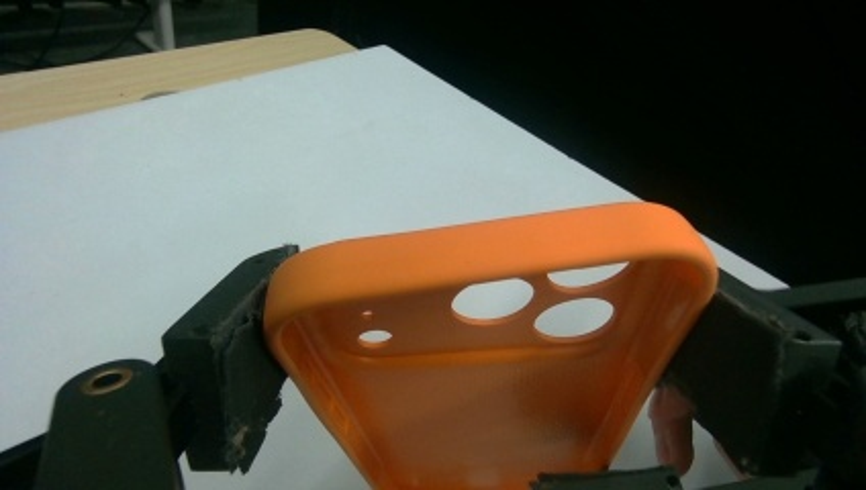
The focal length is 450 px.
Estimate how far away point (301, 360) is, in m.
0.080
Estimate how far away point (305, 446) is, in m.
0.192
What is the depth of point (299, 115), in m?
0.359
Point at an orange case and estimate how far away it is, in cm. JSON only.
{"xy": [470, 403], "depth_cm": 10.6}
